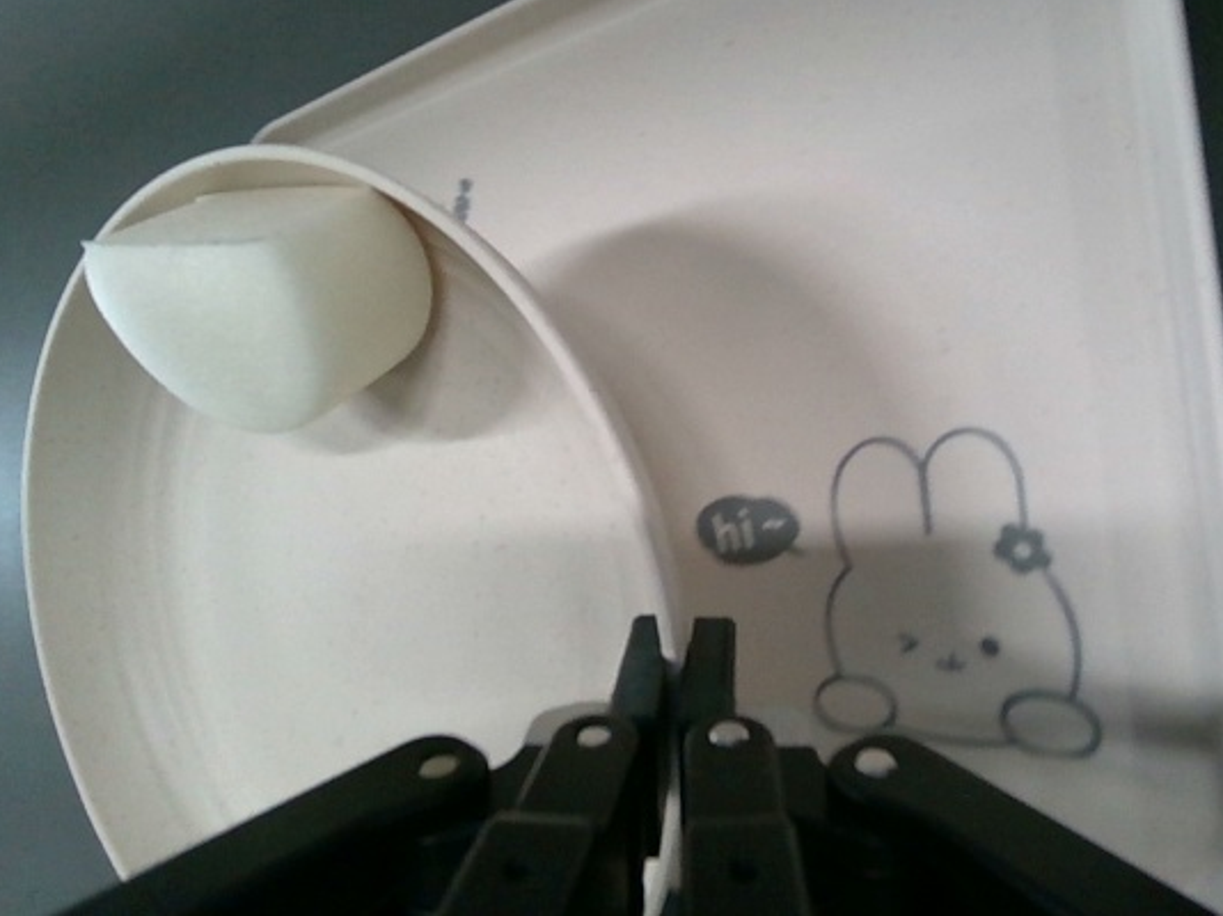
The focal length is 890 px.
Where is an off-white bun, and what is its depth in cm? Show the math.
Position in the image: (264, 303)
Edges: (133, 358), (423, 242)
Size in pixels = sqrt((423 - 133)^2 + (358 - 242)^2) = 312 px
True size ≈ 5.6 cm
Depth = focal length * true size / size in pixels = 890 * 5.6 / 312 = 16.0 cm
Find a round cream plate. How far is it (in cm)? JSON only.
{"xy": [328, 596], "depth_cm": 20.3}
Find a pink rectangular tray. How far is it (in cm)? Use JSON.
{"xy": [992, 275], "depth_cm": 17.3}
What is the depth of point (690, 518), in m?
0.212
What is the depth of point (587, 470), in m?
0.166
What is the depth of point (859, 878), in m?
0.107
